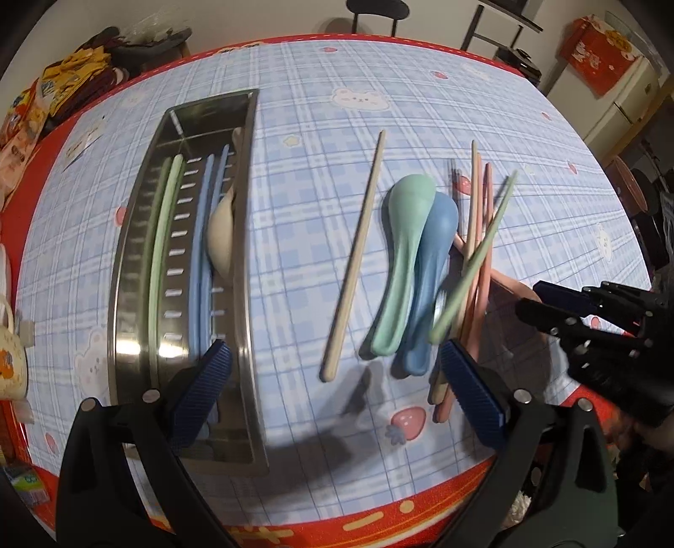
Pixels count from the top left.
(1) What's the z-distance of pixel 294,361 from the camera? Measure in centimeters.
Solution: About 15.4cm
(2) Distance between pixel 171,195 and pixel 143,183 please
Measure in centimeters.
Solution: About 3.3cm
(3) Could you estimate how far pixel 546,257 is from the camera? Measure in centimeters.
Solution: About 20.0cm
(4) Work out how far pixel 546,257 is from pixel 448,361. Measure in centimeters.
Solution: About 19.9cm
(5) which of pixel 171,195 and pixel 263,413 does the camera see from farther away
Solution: Pixel 171,195
